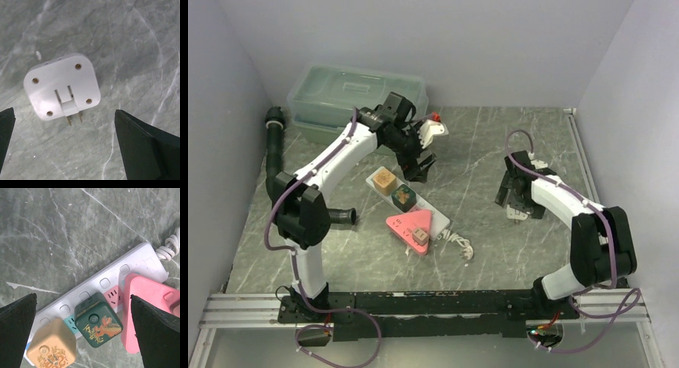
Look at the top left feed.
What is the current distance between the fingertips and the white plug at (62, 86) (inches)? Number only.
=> 1.0
